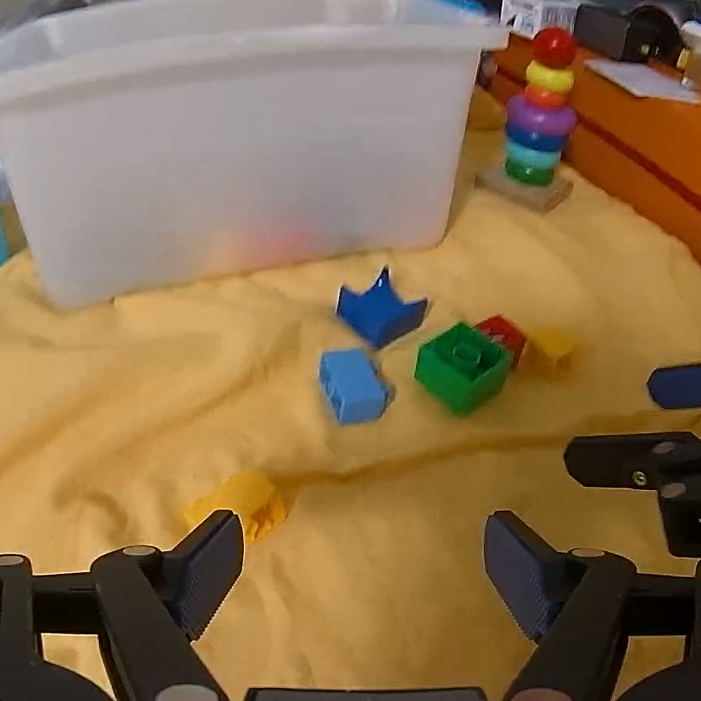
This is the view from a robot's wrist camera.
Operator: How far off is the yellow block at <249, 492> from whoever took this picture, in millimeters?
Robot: About 212 millimeters
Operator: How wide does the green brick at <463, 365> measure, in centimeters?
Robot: About 3.8 centimeters
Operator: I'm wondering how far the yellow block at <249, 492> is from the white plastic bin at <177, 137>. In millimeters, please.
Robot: About 167 millimeters
